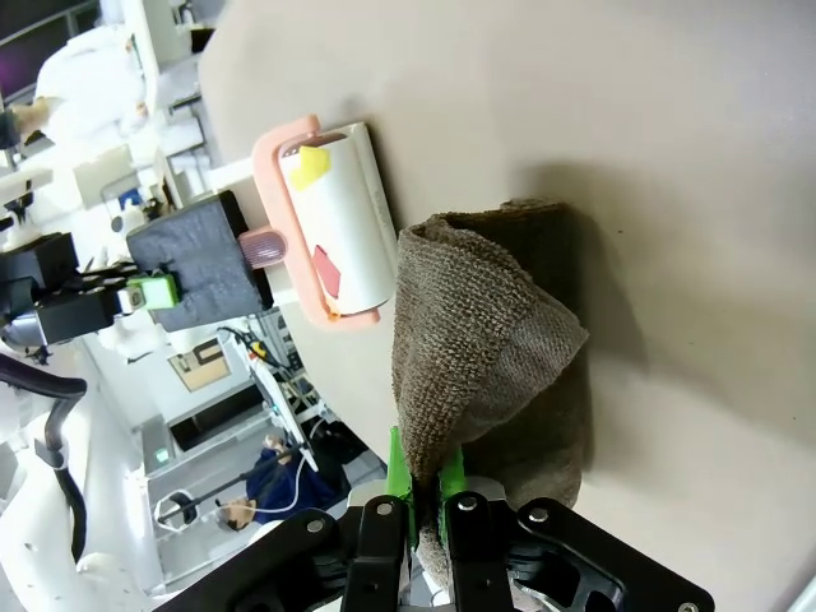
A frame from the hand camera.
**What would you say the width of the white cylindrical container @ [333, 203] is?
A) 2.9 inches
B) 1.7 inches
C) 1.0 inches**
B

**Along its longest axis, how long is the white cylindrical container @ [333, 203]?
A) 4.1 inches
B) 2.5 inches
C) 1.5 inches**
A

